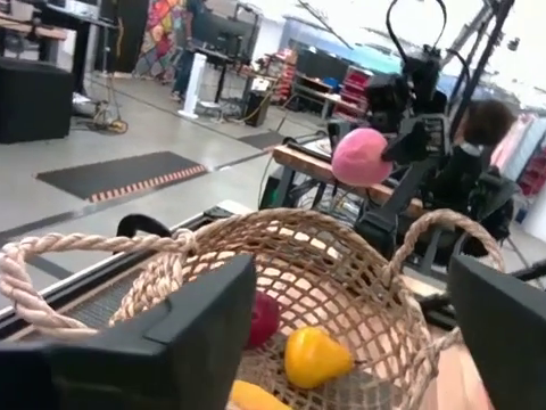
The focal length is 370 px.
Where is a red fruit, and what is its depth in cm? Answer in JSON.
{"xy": [264, 319], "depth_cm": 49.7}
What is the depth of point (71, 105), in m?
3.213
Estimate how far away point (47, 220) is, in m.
2.133
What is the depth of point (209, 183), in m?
3.496
